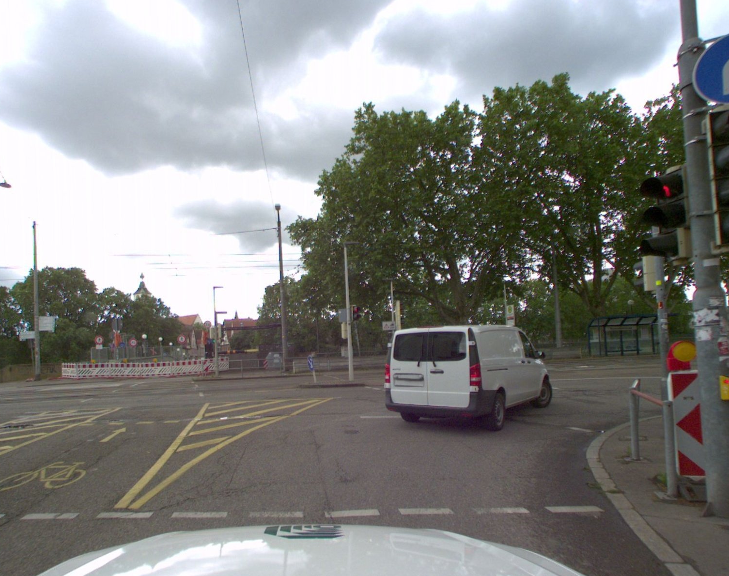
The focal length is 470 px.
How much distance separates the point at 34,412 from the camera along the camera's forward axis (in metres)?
12.0

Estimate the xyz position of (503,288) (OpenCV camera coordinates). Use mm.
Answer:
(9900, 246, 36867)

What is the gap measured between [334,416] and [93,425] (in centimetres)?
518

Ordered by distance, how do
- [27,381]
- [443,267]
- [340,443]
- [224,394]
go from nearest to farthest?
[340,443] < [224,394] < [27,381] < [443,267]

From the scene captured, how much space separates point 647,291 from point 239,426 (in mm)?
40531

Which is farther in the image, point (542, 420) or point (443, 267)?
point (443, 267)

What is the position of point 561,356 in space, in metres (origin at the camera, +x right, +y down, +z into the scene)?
(12.44, 4.53, 32.33)

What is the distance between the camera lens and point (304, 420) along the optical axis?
9.38m

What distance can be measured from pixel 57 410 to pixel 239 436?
8.03 m

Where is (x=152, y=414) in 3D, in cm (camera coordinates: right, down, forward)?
(-515, 300, 1051)

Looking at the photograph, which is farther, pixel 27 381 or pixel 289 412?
pixel 27 381

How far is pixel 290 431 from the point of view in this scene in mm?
8294

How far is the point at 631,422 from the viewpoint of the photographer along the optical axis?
634cm

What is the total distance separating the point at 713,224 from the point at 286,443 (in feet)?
19.0

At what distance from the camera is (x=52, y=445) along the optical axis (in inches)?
273

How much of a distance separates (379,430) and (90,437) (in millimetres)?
5252

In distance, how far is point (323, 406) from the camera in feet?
37.4

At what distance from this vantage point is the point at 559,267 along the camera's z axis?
149 feet

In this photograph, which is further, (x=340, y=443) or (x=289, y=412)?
(x=289, y=412)

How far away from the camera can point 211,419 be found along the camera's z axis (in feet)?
31.6

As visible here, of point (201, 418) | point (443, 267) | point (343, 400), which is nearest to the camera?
point (201, 418)

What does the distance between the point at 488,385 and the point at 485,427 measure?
2.39 feet

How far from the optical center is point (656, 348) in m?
34.3
